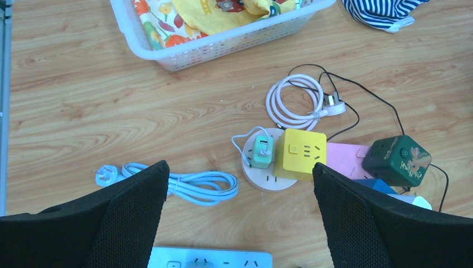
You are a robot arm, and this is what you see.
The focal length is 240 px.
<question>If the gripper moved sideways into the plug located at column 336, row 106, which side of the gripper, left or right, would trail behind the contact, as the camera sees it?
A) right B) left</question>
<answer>B) left</answer>
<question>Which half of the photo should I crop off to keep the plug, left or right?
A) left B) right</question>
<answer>A) left</answer>
